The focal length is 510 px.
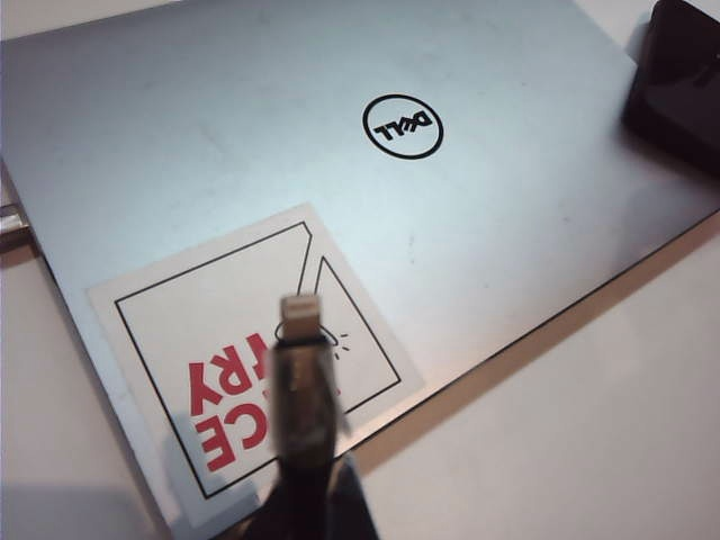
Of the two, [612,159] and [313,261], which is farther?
[612,159]

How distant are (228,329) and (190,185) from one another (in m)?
0.07

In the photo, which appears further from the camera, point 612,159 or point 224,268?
point 612,159

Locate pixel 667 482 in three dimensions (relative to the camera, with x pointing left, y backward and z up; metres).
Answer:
(-0.122, -0.210, -0.087)

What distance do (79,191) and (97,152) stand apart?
0.02 metres

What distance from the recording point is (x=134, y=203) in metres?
0.20

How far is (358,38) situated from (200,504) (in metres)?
0.23

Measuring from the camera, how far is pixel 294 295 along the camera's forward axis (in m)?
0.19

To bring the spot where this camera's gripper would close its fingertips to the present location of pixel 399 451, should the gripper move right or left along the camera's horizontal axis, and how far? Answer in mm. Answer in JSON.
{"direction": "right", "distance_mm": 21}

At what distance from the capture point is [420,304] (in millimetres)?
207

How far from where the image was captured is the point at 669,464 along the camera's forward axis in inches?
8.41

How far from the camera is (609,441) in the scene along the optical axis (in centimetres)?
21.3

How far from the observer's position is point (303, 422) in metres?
0.08

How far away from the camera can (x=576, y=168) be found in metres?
0.26

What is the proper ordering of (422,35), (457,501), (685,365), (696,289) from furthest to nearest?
1. (422,35)
2. (696,289)
3. (685,365)
4. (457,501)

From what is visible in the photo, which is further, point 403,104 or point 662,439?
point 403,104

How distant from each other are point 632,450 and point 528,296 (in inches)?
3.00

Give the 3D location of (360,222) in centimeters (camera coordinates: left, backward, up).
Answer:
(0.4, -22.0, 2.1)

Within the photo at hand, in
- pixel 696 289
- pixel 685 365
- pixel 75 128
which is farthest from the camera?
pixel 696 289

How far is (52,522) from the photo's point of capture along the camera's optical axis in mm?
166

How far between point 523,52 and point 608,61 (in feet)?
0.18

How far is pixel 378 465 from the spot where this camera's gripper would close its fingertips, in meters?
0.10

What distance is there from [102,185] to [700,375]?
0.27 m

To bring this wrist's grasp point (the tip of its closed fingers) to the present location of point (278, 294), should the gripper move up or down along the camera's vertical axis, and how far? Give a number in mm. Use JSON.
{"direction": "up", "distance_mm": 29}

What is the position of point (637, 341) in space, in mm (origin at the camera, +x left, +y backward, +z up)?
(-124, -237, -32)

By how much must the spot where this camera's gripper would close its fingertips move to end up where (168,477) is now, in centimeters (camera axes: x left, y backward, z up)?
(5.4, -6.7, -2.7)

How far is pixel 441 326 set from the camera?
20.4cm
